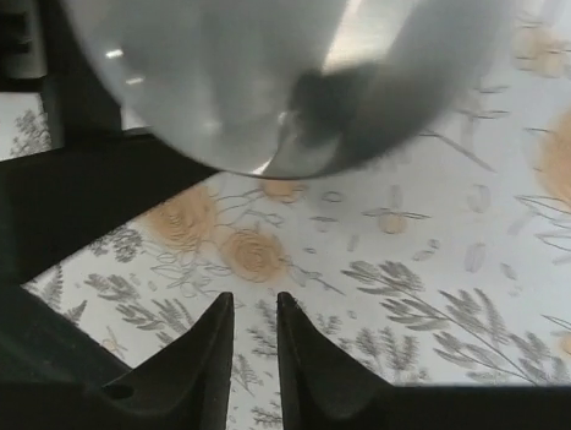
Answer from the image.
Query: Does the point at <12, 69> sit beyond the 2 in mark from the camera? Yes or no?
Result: yes
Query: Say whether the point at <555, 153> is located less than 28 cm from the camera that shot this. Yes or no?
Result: yes
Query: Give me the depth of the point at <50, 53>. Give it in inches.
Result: Its depth is about 4.7 in.
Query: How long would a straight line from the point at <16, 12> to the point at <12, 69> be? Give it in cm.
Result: ~1.3 cm
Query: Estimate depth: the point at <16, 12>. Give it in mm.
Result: 115 mm.
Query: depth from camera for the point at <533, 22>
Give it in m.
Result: Maybe 0.158 m.
